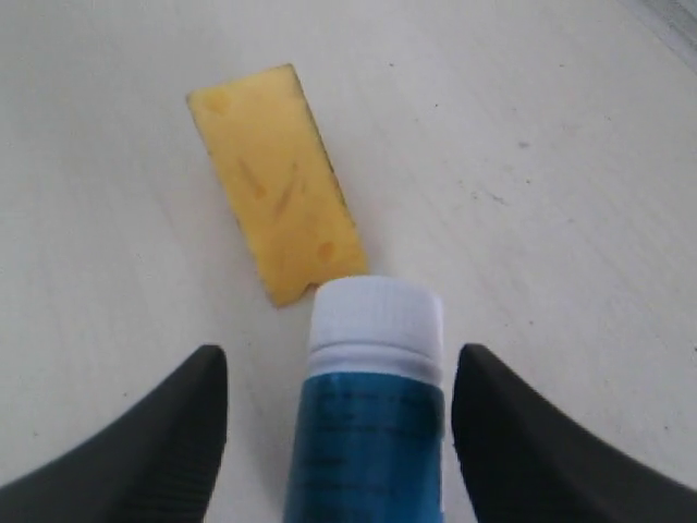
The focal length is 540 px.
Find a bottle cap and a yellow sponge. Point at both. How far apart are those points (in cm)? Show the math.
Bottle cap: pixel (359, 305), depth: about 12.0 cm
Yellow sponge: pixel (255, 122), depth: about 16.2 cm
Gap in the image plane: about 5.9 cm
Depth gap = 16.2 - 12.0 = 4.2 cm
Total distance = sqrt(gap in the image plane^2 + depth gap^2) = sqrt(5.9^2 + 4.2^2) = 7.2 cm
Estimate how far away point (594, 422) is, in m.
0.155
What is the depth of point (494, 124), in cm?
21.5
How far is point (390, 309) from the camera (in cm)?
11.9
